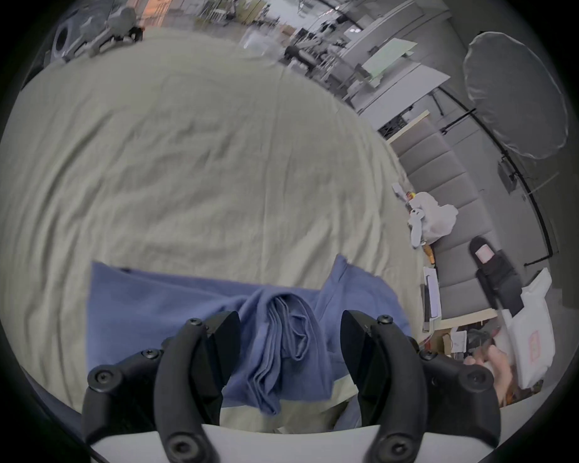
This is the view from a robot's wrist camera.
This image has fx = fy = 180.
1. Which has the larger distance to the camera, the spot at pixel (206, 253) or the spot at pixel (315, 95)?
the spot at pixel (315, 95)
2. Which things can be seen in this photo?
A crumpled blue cloth item, a bed with a pale sheet, a grey padded headboard, black gripper fingers and part of a person's hand are in view.
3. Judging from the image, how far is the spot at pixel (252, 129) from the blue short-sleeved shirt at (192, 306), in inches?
11.2 inches
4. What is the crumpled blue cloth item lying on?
A pale, wrinkled sheet
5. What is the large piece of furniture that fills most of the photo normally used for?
It is a bed, normally used for sleeping or resting.
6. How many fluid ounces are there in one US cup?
8 fluid ounces
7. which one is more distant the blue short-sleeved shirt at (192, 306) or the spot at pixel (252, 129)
the spot at pixel (252, 129)
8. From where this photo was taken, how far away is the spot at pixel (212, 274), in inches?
6.4 inches
